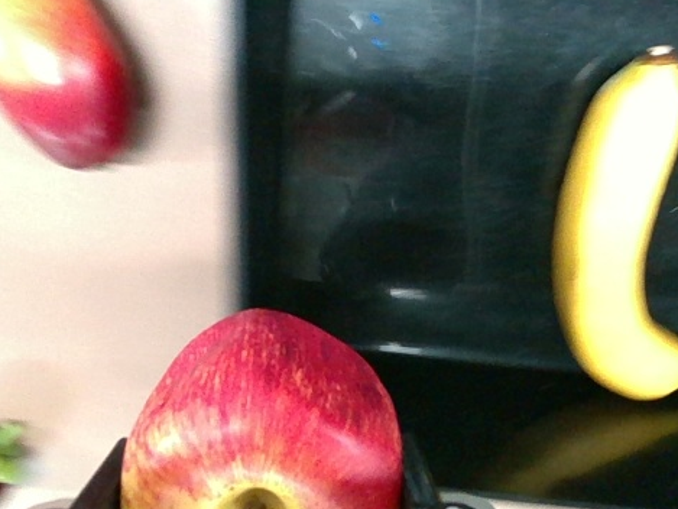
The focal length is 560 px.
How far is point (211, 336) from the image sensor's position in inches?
6.10

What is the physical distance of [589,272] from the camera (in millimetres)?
281

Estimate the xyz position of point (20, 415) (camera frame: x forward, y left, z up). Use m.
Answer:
(0.394, 0.232, -0.118)

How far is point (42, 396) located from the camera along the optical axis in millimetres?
385

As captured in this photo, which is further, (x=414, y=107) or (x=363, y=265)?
(x=363, y=265)

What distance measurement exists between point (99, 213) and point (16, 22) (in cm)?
11.9

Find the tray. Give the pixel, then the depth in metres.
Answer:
(263, 112), 0.238 metres

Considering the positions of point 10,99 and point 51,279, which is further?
point 51,279

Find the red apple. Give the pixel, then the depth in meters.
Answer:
(263,459), 0.124 meters

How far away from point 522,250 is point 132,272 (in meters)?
0.231

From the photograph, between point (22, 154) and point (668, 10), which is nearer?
point (668, 10)

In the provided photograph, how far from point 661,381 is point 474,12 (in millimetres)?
219

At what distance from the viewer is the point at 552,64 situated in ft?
0.910

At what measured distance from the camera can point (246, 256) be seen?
0.231 meters

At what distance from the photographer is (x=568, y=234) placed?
287mm

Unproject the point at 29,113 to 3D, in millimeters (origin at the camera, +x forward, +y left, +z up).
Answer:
(246, 142, 65)

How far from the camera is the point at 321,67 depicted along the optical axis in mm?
282

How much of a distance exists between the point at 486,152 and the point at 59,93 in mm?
210

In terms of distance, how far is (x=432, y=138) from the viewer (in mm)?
295
